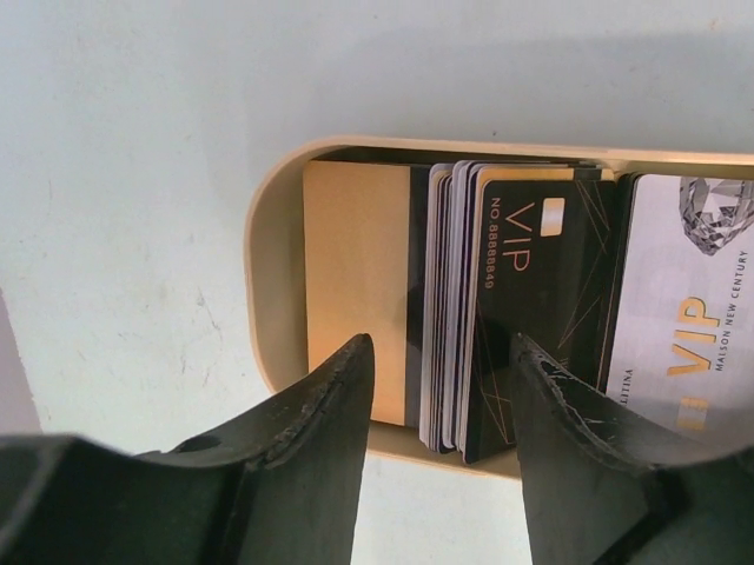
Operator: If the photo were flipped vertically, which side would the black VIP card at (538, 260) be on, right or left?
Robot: Right.
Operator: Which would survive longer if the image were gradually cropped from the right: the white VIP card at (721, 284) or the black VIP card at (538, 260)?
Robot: The black VIP card.
